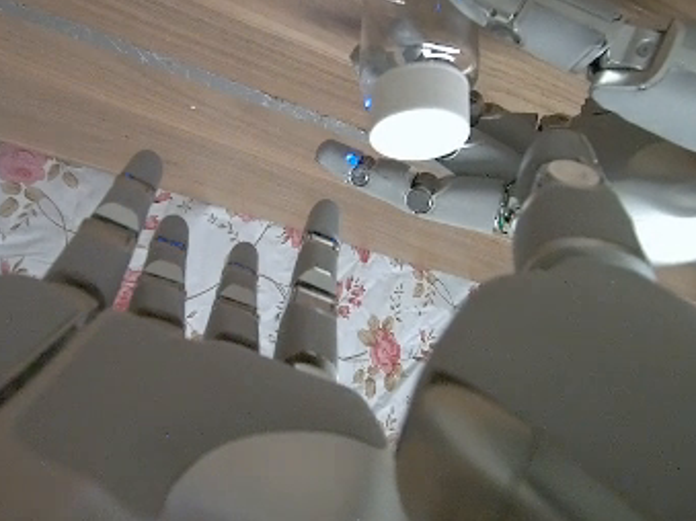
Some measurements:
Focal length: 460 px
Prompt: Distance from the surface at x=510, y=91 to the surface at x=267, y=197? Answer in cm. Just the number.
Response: 31.2

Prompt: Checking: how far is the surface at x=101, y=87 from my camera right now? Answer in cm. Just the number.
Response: 36.7

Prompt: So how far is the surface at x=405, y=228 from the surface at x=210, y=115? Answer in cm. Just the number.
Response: 30.8

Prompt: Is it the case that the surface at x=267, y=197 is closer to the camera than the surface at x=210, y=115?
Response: no

